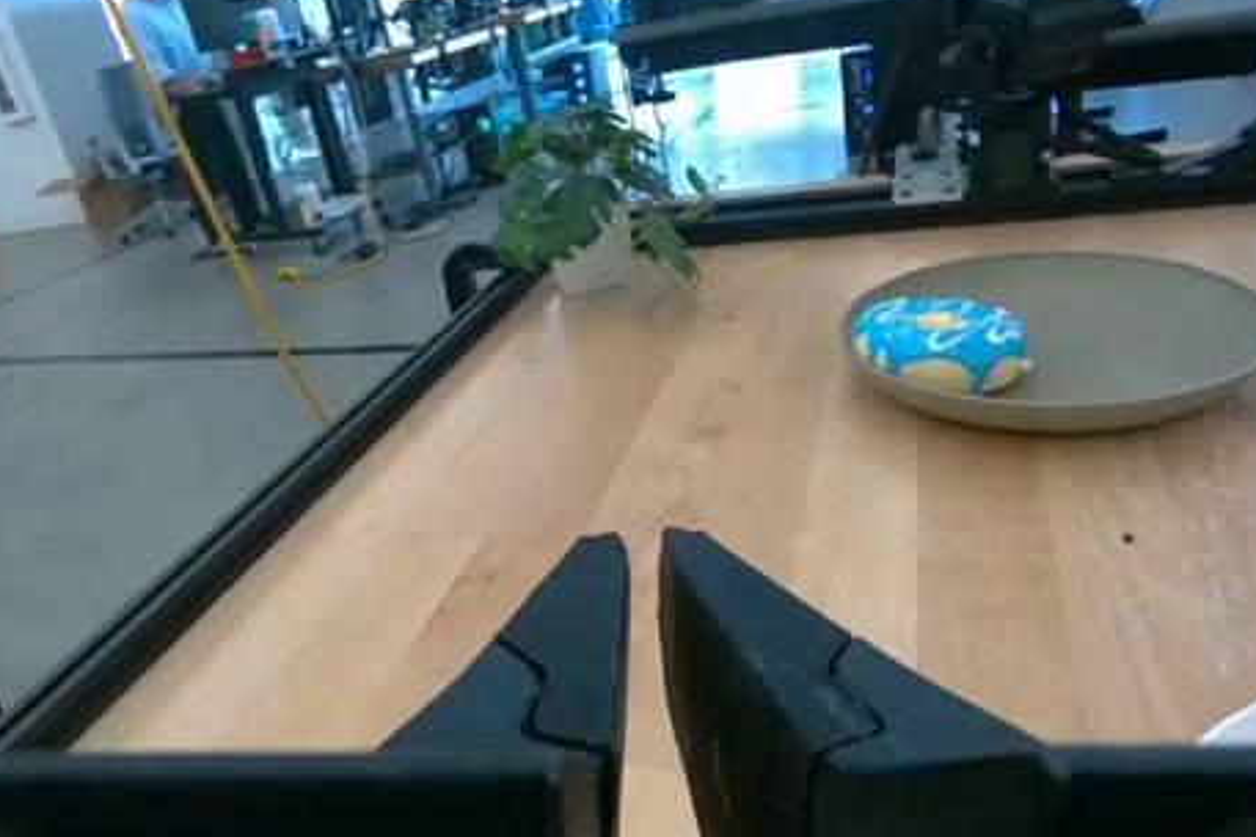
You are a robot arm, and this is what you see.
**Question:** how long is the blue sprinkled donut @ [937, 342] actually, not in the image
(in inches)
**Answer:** 3.4 inches

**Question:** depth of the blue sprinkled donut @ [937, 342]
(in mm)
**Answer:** 427 millimeters

